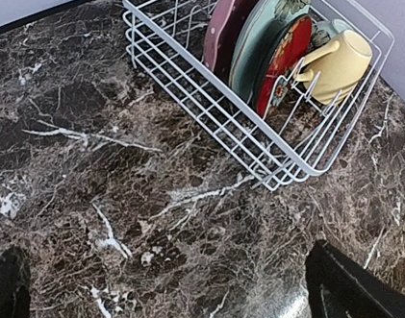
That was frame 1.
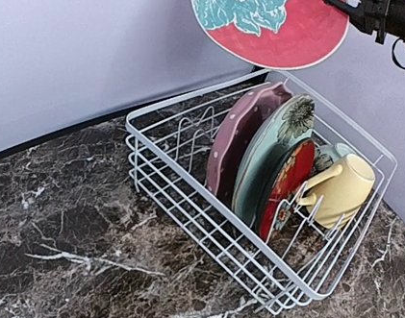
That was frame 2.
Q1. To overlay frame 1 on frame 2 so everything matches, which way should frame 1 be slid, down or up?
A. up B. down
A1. B.

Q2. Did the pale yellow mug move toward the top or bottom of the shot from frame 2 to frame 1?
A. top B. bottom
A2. A.

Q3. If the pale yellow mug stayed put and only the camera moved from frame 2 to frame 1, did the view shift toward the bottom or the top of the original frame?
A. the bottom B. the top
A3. A.

